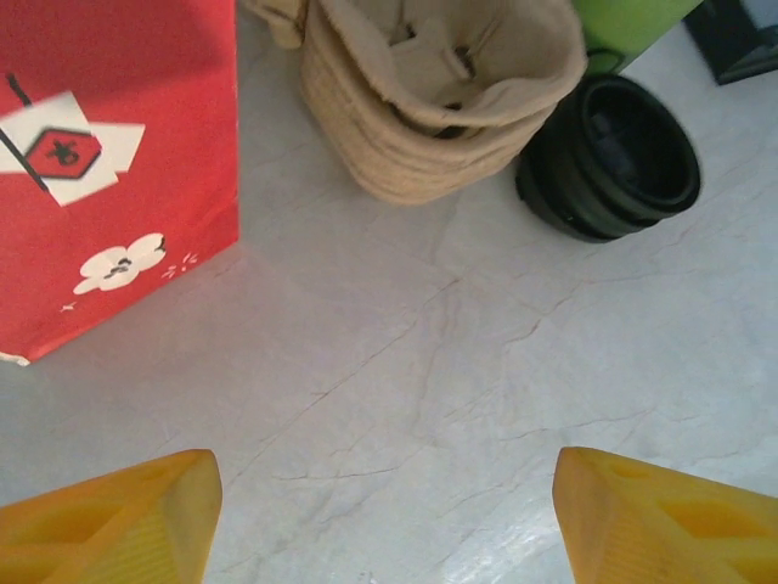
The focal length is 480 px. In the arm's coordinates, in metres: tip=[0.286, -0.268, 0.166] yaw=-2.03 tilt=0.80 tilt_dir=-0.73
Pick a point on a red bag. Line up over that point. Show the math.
Red bag: pixel (119, 110)
Spot straight below the gripper: (302, 457)
Error right in the image ≈ -0.063 m
Error up in the image ≈ 0.082 m
Image right, in the arm's axes = (cos(yaw), sin(yaw)) = (cos(-2.03), sin(-2.03)) = (-0.443, -0.896)
Image up, in the arm's axes = (-sin(yaw), cos(yaw)) = (0.896, -0.443)
Move = error right × image right + error up × image up = -0.063 × (-0.443, -0.896) + 0.082 × (0.896, -0.443) = (0.101, 0.020) m
Target = tip + move = (0.286, -0.268) + (0.101, 0.020) = (0.387, -0.248) m
Distance to move = √(0.101² + 0.020²) = 0.103 m
Lined up before the move (within 0.02 m)? 0.103 ≥ 0.02, so no
